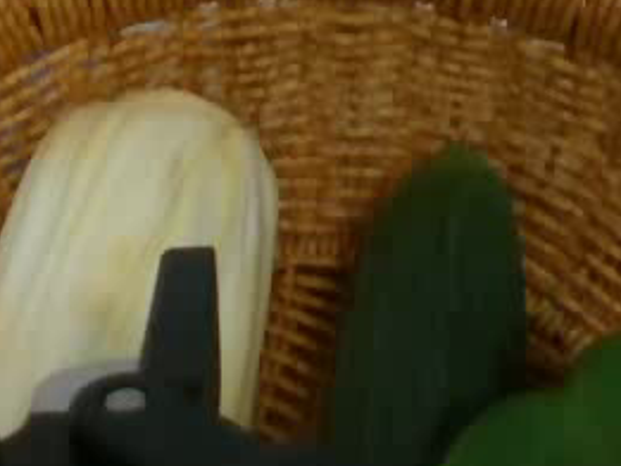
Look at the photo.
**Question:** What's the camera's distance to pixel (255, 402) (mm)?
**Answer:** 303 mm

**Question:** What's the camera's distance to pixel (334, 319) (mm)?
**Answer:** 324 mm

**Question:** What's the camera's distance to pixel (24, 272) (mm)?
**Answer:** 281 mm

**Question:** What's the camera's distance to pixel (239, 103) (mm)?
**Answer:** 315 mm

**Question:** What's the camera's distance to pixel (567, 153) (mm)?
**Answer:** 303 mm

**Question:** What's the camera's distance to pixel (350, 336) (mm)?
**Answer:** 292 mm

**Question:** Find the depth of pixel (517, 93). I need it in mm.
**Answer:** 300 mm

